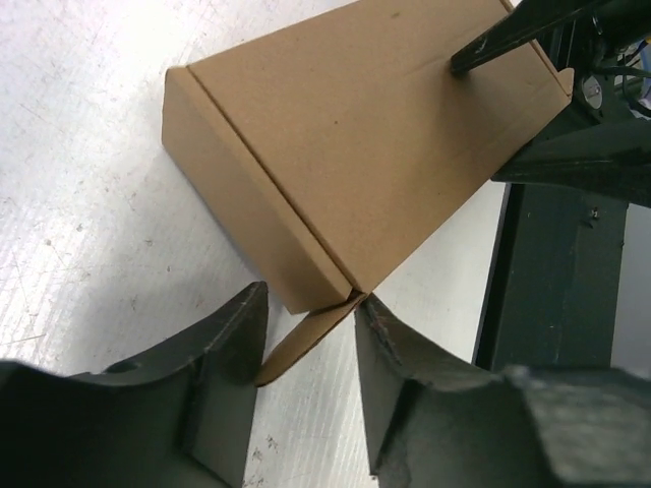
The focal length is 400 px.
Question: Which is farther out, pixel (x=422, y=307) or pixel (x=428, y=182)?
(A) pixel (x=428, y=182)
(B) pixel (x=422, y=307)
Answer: (B) pixel (x=422, y=307)

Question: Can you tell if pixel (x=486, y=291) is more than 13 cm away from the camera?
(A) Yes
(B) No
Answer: (A) Yes

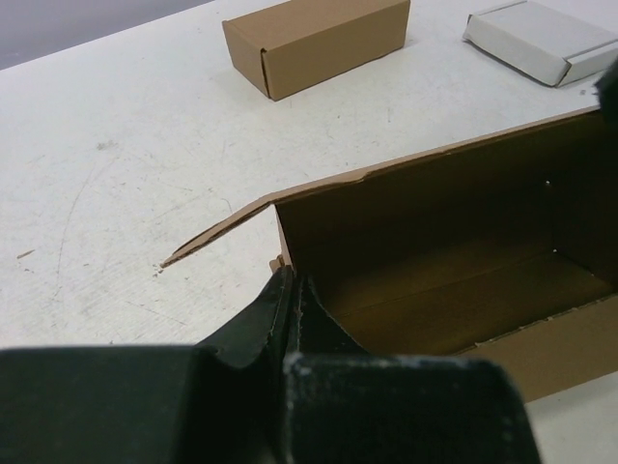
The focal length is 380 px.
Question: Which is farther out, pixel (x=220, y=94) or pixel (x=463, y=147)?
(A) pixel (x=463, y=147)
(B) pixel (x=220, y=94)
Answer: (B) pixel (x=220, y=94)

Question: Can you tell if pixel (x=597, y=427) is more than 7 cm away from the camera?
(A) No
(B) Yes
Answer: (B) Yes

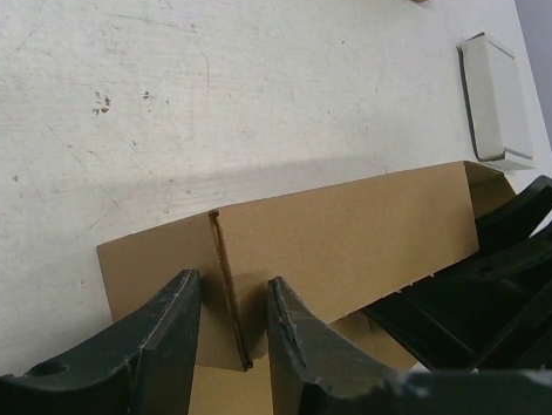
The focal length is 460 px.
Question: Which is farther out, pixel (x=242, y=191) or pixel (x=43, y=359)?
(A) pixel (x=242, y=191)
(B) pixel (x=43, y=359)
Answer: (A) pixel (x=242, y=191)

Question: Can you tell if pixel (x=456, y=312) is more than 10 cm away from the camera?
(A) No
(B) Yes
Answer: (B) Yes

